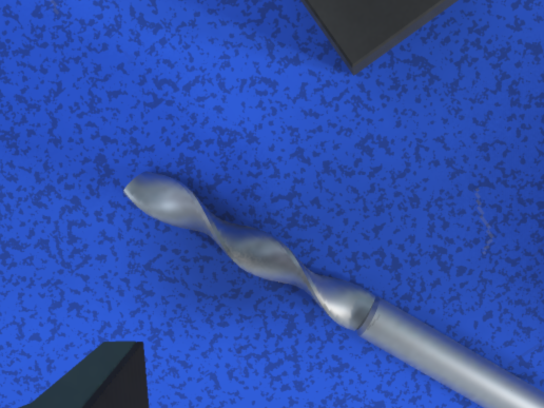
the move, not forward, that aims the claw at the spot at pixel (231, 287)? 1.2 inches left, 0.1 inches up
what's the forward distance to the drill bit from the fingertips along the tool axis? 1.3 inches
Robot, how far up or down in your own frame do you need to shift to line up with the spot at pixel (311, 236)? 0.6 inches up
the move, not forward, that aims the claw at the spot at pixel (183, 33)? 1.5 inches left, 2.5 inches up
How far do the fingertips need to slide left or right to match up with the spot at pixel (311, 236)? 0.4 inches left
